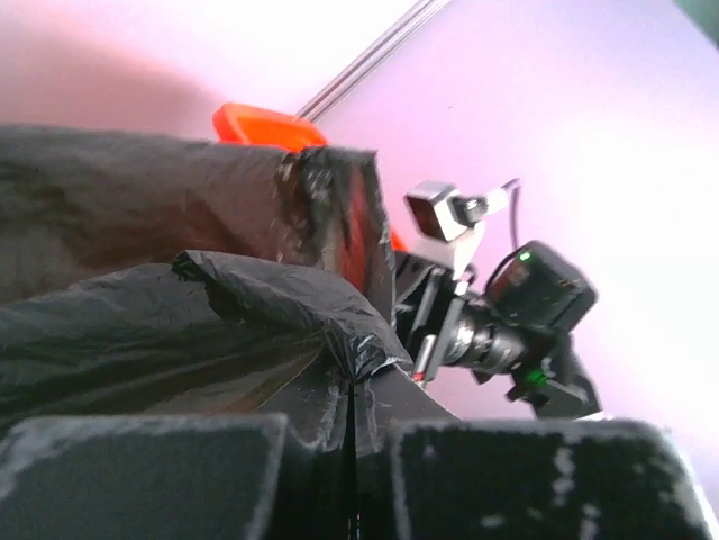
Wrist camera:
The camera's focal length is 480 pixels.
Q1. How far apart, point to point, are the spot at (526, 146) and the spot at (495, 395)? Measure in cm. Digits only.
A1. 44.9

Q2. How far would I have to move to get from the spot at (340, 107) to the spot at (649, 497) in a straight line? Measure in cm. Digits only.
A2. 105.9

Q3. does the spot at (340, 107) sit closer to the lens than the spot at (495, 395) does
A3. no

Q4. Need to know how much deeper the spot at (526, 146) is than the spot at (533, 497). Measure in cm. Digits only.
A4. 82.9

Q5. What distance separates the spot at (576, 100) from the camera? Measure in cm. Digits only.
A5. 82.4

Q6. Find the distance between the spot at (397, 117) and the camera. Measure in cm. Digits only.
A6. 97.0

